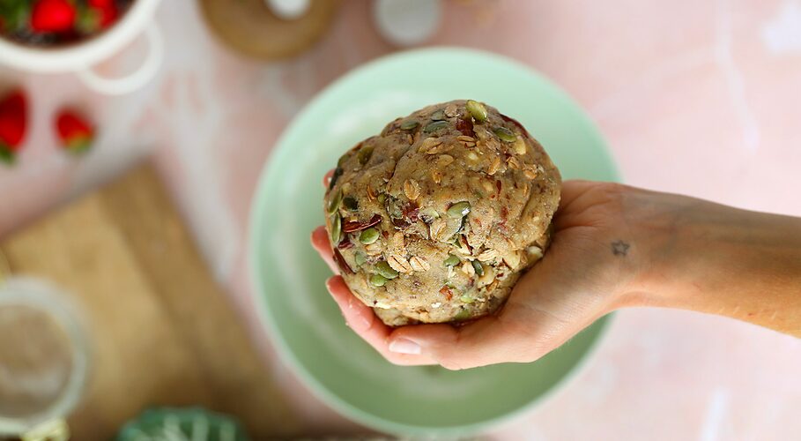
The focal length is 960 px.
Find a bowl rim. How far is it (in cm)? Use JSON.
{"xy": [284, 345], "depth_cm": 64.1}
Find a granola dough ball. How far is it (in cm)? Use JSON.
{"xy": [441, 213], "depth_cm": 45.5}
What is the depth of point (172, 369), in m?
0.732
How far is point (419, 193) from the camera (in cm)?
45.5
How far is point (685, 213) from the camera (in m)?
0.534
